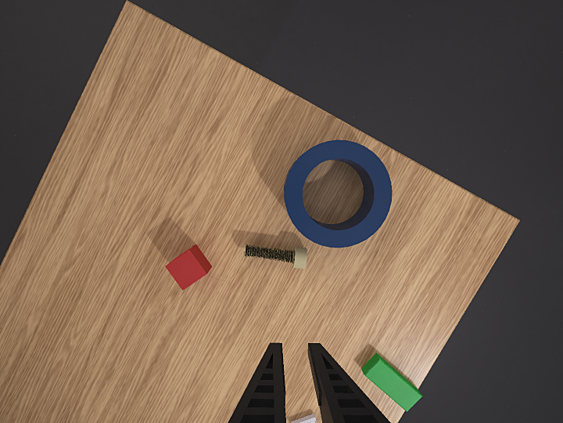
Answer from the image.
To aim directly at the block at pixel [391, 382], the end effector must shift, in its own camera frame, down.
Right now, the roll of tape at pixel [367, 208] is 29 centimeters from the gripper tips.
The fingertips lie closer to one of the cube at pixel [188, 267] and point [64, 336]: the cube at pixel [188, 267].
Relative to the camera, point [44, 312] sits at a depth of 44 centimeters.
